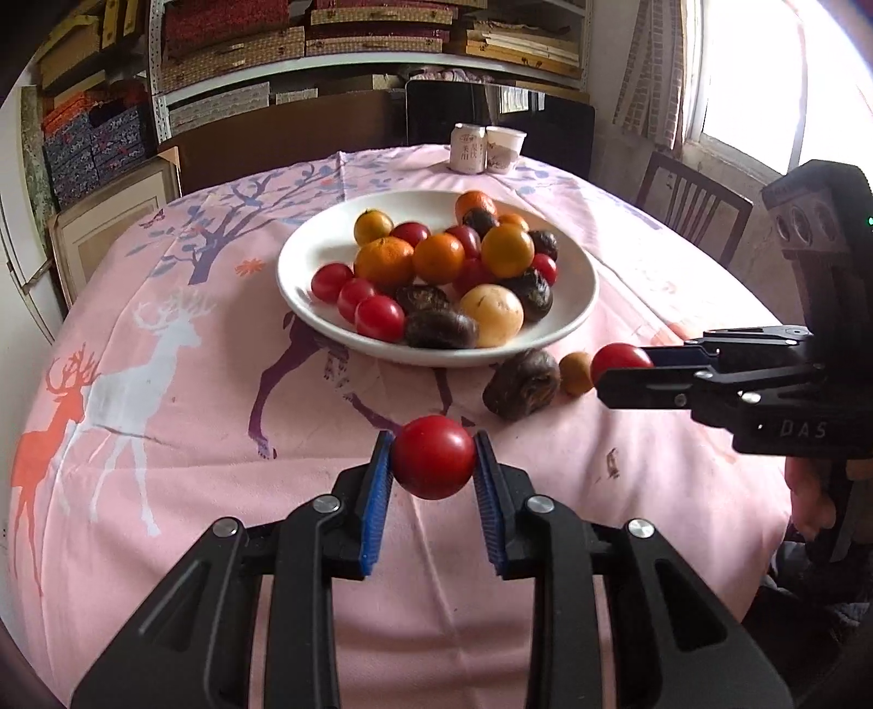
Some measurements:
true distance the small yellow-brown fruit @ (x=576, y=373) to the wooden chair @ (x=693, y=212) ... 0.943 m.
real distance the red tomato @ (x=434, y=457) to the dark wrinkled fruit @ (x=521, y=384) ... 0.075 m.
gripper opening for the dark wrinkled fruit @ (x=521, y=384) ... 0.043 m.
the red tomato @ (x=434, y=457) grip opening ... 0.029 m.
straight-line distance the paper cup @ (x=505, y=149) to the can @ (x=468, y=148) ... 0.069 m.
